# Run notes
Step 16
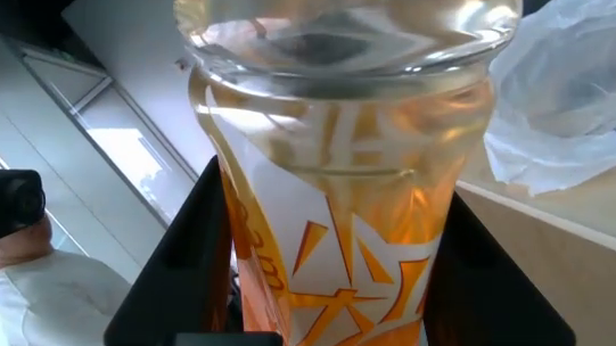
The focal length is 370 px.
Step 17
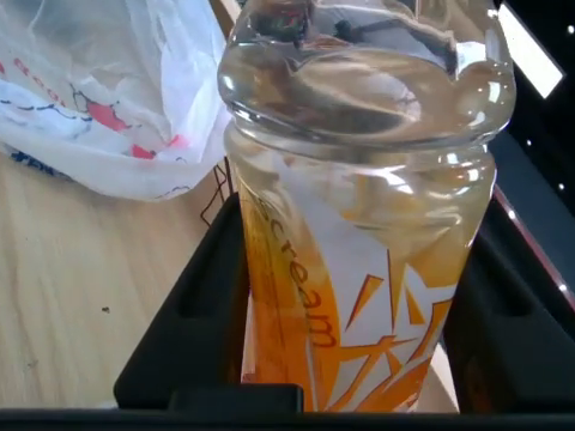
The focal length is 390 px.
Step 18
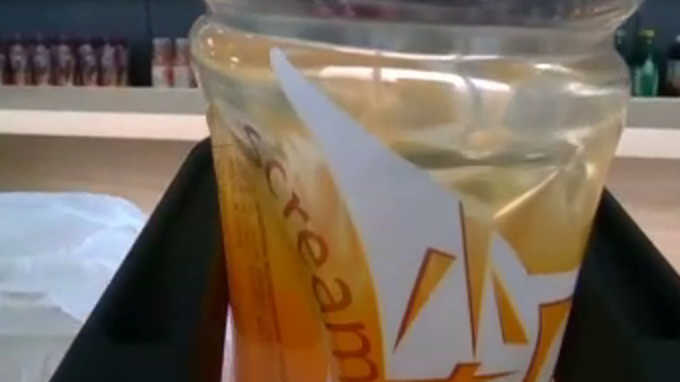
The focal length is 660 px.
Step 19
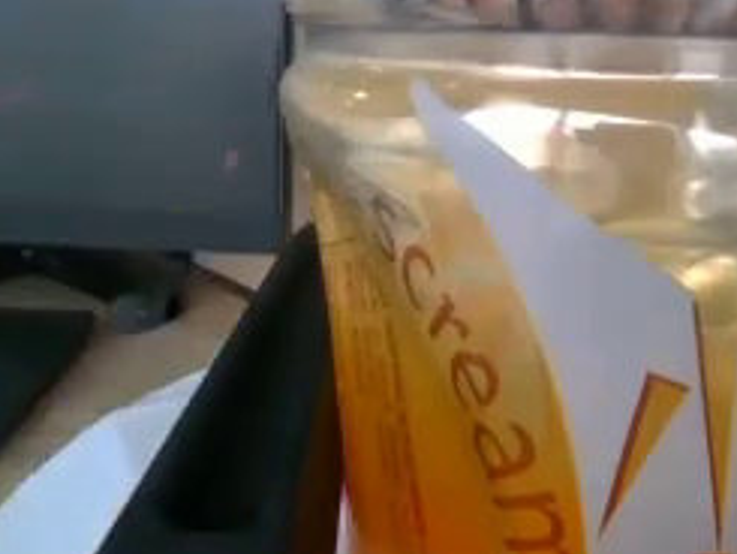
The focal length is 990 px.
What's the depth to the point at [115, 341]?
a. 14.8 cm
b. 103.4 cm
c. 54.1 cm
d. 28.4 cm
c. 54.1 cm
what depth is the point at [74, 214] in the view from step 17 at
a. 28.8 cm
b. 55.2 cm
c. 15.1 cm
a. 28.8 cm
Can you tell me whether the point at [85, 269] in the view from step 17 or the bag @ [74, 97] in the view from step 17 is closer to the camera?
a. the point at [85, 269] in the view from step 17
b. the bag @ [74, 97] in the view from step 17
a. the point at [85, 269] in the view from step 17
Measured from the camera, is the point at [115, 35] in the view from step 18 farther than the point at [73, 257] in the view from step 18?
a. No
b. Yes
b. Yes
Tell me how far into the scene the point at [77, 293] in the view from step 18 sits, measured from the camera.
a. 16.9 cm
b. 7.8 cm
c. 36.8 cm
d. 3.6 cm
c. 36.8 cm
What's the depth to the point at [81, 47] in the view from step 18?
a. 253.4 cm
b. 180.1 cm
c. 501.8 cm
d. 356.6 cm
b. 180.1 cm
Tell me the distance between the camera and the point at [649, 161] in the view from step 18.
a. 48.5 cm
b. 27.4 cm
a. 48.5 cm
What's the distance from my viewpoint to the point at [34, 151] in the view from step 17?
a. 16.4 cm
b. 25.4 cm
b. 25.4 cm
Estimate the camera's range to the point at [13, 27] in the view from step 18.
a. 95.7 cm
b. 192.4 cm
b. 192.4 cm
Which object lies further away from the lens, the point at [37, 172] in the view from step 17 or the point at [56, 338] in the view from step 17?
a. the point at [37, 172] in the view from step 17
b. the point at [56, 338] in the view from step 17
a. the point at [37, 172] in the view from step 17
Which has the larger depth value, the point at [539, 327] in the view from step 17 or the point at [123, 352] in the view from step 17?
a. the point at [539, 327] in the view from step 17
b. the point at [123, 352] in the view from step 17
b. the point at [123, 352] in the view from step 17
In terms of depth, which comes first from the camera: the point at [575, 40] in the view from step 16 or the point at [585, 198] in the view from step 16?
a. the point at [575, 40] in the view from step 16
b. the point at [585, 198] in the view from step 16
b. the point at [585, 198] in the view from step 16
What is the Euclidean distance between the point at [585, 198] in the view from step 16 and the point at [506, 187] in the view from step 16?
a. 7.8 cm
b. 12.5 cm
b. 12.5 cm
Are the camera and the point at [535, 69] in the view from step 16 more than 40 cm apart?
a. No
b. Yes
b. Yes
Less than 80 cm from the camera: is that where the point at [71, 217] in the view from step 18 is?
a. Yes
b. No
a. Yes
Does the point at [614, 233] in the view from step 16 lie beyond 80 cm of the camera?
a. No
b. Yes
a. No
